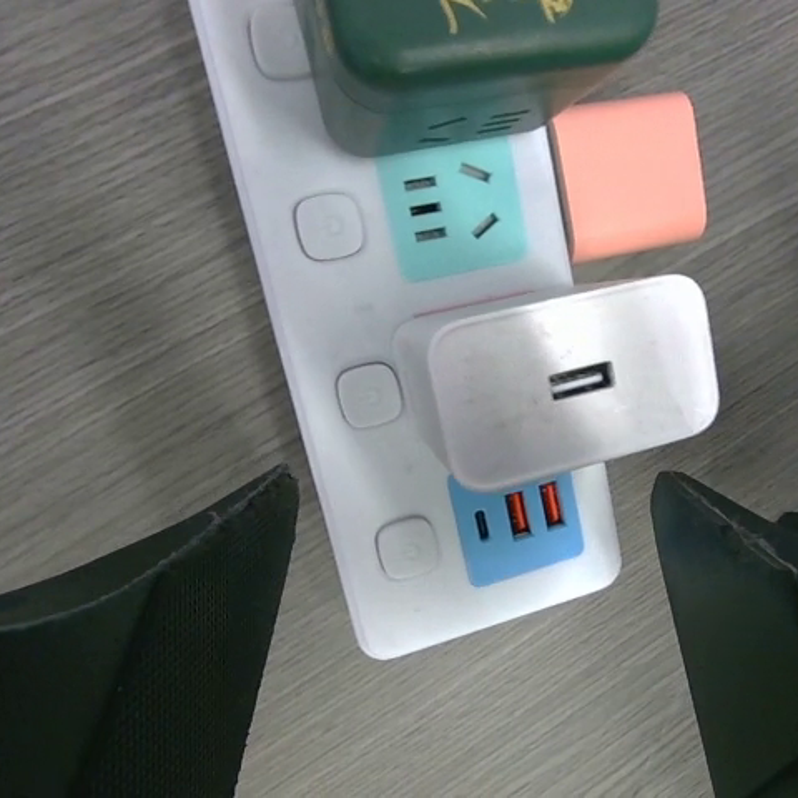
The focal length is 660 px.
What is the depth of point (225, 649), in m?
0.106
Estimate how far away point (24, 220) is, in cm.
16.5
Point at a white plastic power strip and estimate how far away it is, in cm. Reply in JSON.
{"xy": [339, 298], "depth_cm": 15.8}
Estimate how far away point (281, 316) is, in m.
0.155
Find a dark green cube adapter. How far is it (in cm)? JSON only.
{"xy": [411, 73], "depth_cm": 10.0}
